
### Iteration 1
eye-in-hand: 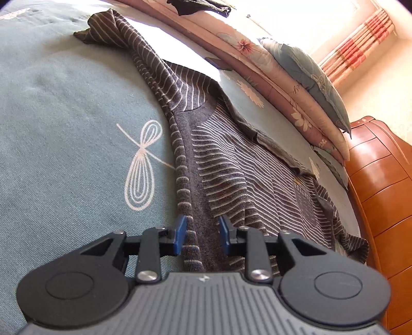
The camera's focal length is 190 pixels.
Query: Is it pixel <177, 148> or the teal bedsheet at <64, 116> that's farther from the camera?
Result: pixel <177, 148>

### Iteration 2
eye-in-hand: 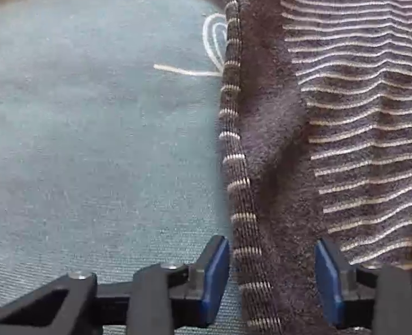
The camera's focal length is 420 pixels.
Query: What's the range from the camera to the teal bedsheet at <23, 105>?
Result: 24.3 cm
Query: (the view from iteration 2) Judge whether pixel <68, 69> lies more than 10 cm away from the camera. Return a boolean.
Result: true

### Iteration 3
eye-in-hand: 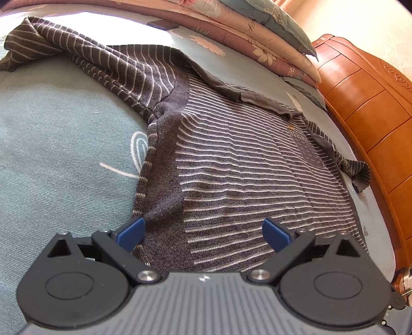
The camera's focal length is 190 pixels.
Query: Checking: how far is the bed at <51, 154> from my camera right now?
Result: 13.8 cm
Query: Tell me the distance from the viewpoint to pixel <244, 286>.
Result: 5.2 cm

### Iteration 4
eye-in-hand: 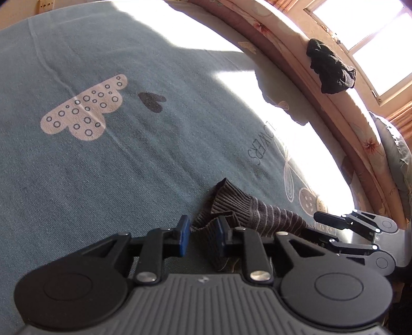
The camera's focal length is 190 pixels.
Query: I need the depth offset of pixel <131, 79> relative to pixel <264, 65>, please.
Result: -31.4 cm
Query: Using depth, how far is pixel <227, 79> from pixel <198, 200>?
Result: 27.1 cm
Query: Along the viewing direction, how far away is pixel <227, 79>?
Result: 36.9 cm
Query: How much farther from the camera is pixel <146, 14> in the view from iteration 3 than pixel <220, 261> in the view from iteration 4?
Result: 38.2 cm

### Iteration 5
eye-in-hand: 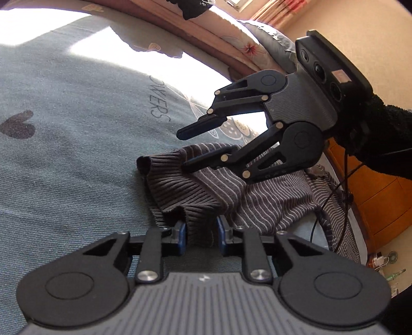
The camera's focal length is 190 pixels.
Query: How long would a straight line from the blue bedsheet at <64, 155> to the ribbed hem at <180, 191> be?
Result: 10.9 cm
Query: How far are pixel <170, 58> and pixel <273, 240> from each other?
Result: 43.3 cm
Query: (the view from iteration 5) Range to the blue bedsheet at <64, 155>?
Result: 13.0 cm
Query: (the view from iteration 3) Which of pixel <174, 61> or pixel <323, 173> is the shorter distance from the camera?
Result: pixel <174, 61>
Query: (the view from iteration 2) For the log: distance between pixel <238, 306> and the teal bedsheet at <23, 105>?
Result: 17.4 cm
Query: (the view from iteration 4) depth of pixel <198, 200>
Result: 21.9 cm
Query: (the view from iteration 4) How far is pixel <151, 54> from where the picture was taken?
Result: 28.6 cm
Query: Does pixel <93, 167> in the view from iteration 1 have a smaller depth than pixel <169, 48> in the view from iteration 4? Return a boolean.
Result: true
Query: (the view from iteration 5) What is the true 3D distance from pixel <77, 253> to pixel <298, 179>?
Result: 51.5 cm
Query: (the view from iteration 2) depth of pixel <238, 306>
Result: 17.0 cm
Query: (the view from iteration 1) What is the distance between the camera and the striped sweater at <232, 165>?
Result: 25.9 cm
